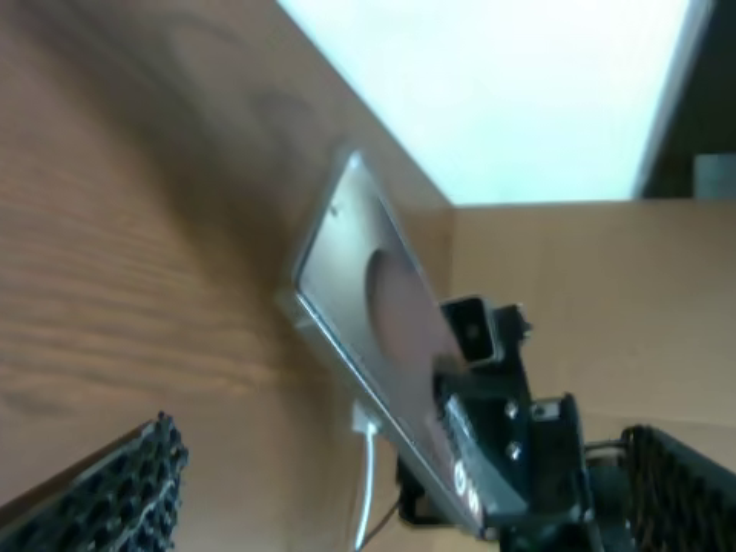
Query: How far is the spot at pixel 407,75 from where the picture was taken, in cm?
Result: 59.1 cm
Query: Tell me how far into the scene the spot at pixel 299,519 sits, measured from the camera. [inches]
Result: 21.0 in
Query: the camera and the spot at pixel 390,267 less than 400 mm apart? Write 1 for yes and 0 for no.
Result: 1
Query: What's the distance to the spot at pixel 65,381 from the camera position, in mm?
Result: 293 mm
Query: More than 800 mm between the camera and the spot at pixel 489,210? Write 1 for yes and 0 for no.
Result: 1
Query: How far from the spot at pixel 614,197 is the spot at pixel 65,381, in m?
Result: 0.941 m
